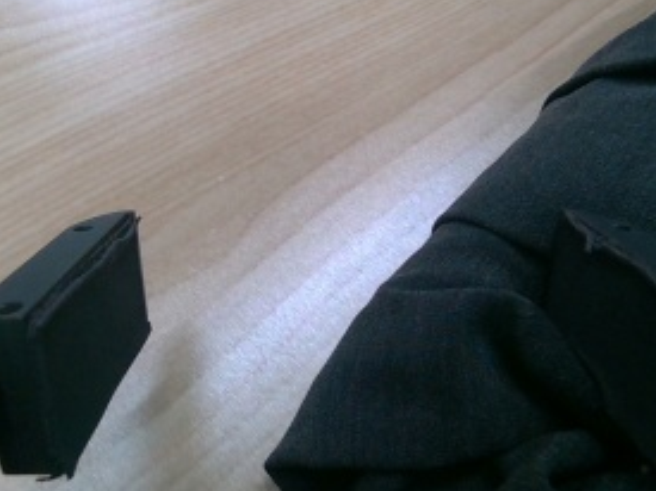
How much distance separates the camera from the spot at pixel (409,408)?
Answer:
0.090 m
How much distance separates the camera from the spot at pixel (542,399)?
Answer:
0.089 m
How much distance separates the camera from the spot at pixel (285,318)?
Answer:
0.125 m
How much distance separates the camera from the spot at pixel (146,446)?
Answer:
0.110 m
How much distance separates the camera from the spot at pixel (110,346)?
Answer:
0.087 m
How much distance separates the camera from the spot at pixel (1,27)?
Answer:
0.164 m
